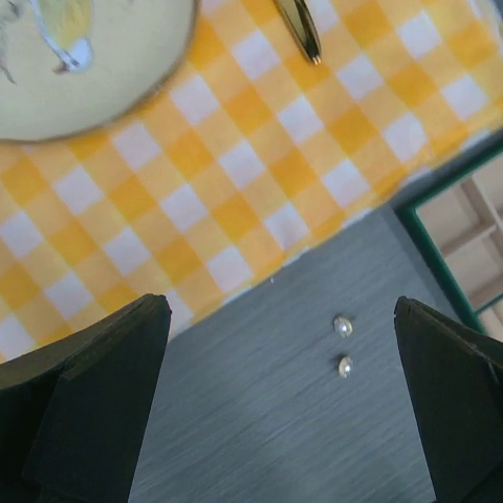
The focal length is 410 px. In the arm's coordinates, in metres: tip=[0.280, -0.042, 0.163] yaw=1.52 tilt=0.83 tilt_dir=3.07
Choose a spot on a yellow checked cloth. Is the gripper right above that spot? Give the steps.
Yellow checked cloth: pixel (262, 149)
Where the gripper would land: (278, 270)
Gap right in the image ≈ -0.011 m
Gap up in the image ≈ 0.083 m
Image right, in the arm's axes = (cos(yaw), sin(yaw)) = (cos(1.52), sin(1.52)) = (0.051, 0.999)
Image up, in the arm's axes = (-sin(yaw), cos(yaw)) = (-0.999, 0.051)
Move = gap right × image right + gap up × image up = -0.011 × (0.051, 0.999) + 0.083 × (-0.999, 0.051) = (-0.083, -0.007) m
Target = tip + move = (0.280, -0.042) + (-0.083, -0.007) = (0.197, -0.049) m
Length of the move = √((-0.083)² + (-0.007)²) = 0.083 m
Lined up (within 0.02 m)? 0.083 ≥ 0.02, so no
